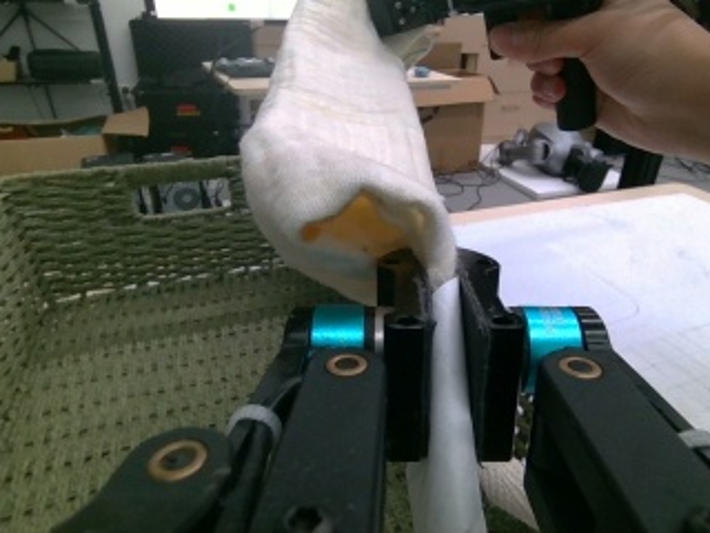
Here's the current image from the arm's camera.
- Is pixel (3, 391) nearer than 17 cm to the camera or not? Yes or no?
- no
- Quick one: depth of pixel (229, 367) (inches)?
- Measured from the camera, pixel (229, 367) is 14.3 in away.
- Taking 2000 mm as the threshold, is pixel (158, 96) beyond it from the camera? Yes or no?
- yes
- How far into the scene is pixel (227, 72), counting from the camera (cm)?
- The distance between the lens and pixel (227, 72) is 162.0 cm.
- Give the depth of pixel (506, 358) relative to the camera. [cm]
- The depth of pixel (506, 358) is 7.9 cm.
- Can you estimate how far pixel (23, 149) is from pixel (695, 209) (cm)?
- The estimated distance from pixel (23, 149) to pixel (695, 209) is 254.4 cm.
